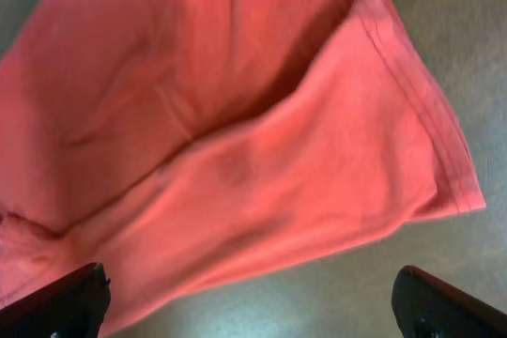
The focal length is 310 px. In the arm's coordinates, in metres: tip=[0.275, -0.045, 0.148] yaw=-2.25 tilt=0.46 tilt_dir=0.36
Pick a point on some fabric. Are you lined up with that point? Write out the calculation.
Fabric: pixel (204, 141)
Where the gripper would land: (330, 176)
Gap right in the picture ≈ -0.113 m
Gap up in the picture ≈ 0.022 m
Picture right, in the arm's axes = (cos(yaw), sin(yaw)) = (cos(-2.25), sin(-2.25)) = (-0.628, -0.778)
Picture up, in the arm's axes = (-sin(yaw), cos(yaw)) = (0.778, -0.628)
Move = gap right · picture right + gap up · picture up = -0.113 · (-0.628, -0.778) + 0.022 · (0.778, -0.628) = (0.088, 0.074) m
Target = tip + move = (0.275, -0.045) + (0.088, 0.074) = (0.363, 0.029) m
Length of the move = √(0.088² + 0.074²) = 0.115 m
Lined up (within 0.02 m)? 0.115 ≥ 0.02, so no
